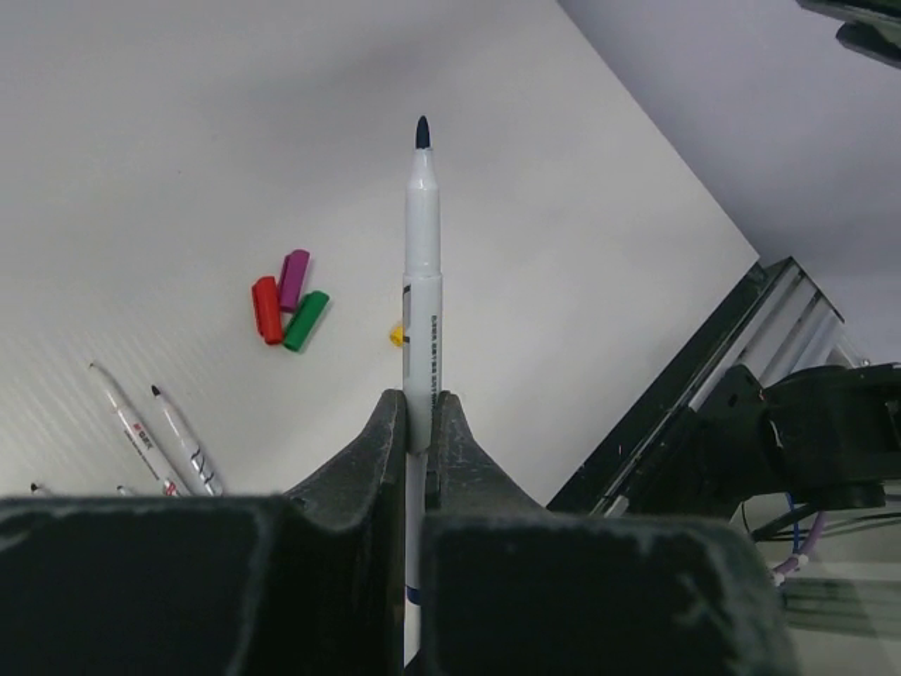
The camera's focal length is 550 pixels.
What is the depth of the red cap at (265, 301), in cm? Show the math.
True span ≈ 4.1 cm
Opposite edges: (262, 278), (271, 344)
Span in the image = √((271 - 262)² + (344 - 278)²) = 67 px
Depth = focal length · true span / span in the image = 550 · 4.1 / 67 = 33.7 cm
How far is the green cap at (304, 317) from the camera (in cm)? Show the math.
True span ≈ 4.1 cm
Opposite edges: (287, 346), (320, 292)
Span in the image = √((320 - 287)² + (346 - 292)²) = 63 px
Depth = focal length · true span / span in the image = 550 · 4.1 / 63 = 35.8 cm
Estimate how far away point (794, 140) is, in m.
0.546
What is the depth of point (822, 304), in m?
0.602
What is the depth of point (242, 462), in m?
0.303
